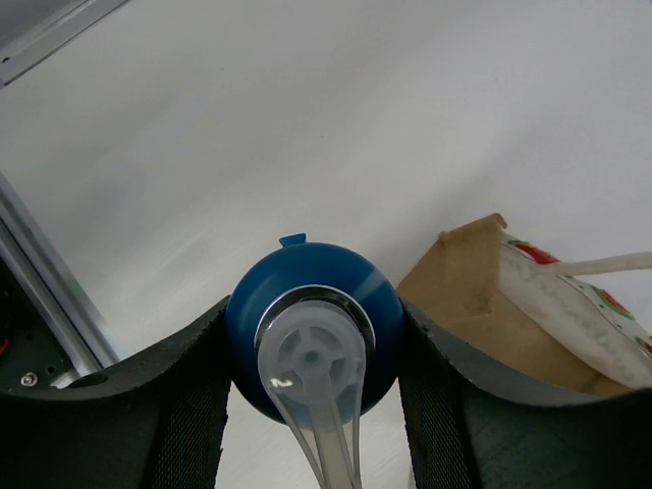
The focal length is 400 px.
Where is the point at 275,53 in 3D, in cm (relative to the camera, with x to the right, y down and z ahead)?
(-5.6, -21.7, 44.3)

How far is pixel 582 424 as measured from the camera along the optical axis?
0.044 meters

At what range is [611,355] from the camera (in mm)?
322

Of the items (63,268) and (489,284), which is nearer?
(489,284)

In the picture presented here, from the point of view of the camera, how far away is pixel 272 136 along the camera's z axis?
1.416ft

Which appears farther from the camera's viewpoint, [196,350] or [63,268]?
[63,268]

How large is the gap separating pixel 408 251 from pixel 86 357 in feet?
1.143

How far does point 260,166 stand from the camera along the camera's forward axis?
427 mm

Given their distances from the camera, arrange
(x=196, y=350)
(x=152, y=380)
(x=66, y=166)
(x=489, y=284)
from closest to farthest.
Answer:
(x=152, y=380), (x=196, y=350), (x=489, y=284), (x=66, y=166)

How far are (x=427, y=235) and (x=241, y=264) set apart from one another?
196mm

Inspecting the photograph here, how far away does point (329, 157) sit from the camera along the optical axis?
0.428m

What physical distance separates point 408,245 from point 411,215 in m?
0.032

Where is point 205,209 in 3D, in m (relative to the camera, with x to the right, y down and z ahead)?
(-0.128, -0.041, 0.422)

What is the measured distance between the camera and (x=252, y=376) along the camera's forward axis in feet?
0.358

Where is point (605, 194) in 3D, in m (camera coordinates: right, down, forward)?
(0.299, -0.058, 0.423)

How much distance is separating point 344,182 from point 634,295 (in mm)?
323

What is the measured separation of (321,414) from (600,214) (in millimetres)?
445

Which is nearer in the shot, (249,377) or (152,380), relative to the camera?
(152,380)

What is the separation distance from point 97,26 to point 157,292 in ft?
1.023

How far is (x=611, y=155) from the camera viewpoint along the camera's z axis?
1.403ft

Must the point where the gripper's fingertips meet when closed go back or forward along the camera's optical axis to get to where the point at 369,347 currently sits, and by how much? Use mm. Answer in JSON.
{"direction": "back", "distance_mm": 43}

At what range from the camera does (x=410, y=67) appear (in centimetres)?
44.0

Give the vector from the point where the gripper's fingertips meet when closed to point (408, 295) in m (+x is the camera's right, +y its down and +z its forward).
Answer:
(0.083, 0.026, 0.235)

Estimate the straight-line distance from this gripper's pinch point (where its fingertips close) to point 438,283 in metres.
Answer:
0.237

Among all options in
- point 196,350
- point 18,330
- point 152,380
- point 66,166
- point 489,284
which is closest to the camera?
point 152,380

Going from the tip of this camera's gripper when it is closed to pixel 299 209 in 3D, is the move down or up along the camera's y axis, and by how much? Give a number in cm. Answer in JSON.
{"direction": "up", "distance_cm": 6.1}

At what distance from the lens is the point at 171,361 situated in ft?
0.283
